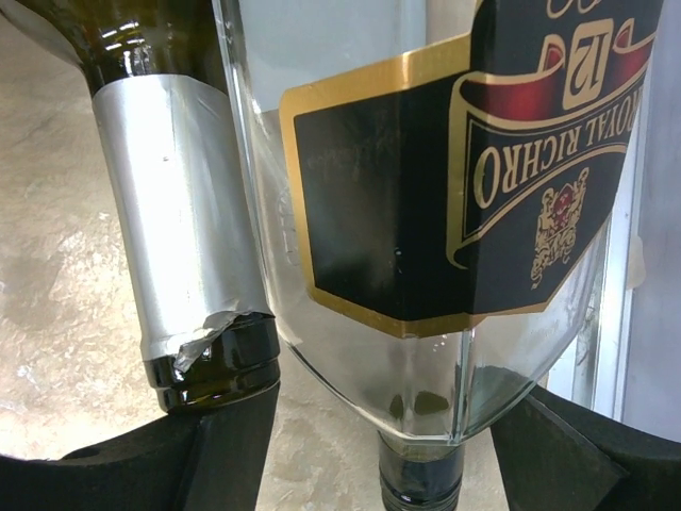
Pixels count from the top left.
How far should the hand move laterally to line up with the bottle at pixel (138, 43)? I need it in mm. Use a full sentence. The horizontal offset in the image from the tool tip to the bottle at pixel (138, 43) is 45 mm left.
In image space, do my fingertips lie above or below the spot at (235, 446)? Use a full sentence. In the photo, the fingertips are above the spot at (235, 446).
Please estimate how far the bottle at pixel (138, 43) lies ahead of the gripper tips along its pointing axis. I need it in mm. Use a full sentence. The approach depth from the fingertips to the bottle at pixel (138, 43) is about 9 mm.
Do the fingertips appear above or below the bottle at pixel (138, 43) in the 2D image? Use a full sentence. The fingertips appear below the bottle at pixel (138, 43) in the 2D image.
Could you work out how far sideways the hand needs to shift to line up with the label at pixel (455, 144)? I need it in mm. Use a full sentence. The off-center distance of the label at pixel (455, 144) from the gripper centerline is 11 mm right.
